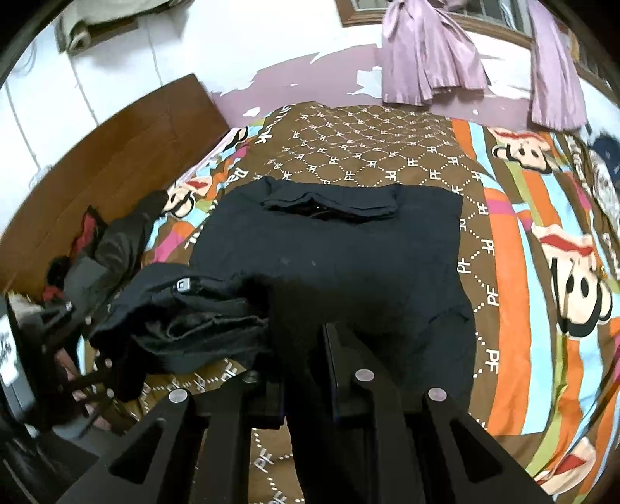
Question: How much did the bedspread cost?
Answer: The photo can't tell us that.

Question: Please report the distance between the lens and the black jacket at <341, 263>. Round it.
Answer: 13 in

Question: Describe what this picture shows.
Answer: Dark clothing is spread out on a bed with a colourful patterned cover, with black gripper parts in the foreground and a curtained window behind.

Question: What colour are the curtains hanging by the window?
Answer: The curtains are a pale purple, or lilac.

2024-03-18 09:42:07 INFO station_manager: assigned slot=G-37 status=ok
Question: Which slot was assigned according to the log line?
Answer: Slot G-37.

